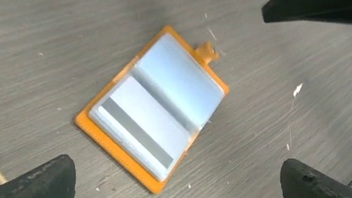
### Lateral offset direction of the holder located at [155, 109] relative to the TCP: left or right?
Left, as far as I can tell.

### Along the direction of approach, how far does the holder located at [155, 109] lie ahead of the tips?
That'd be 14.9cm.

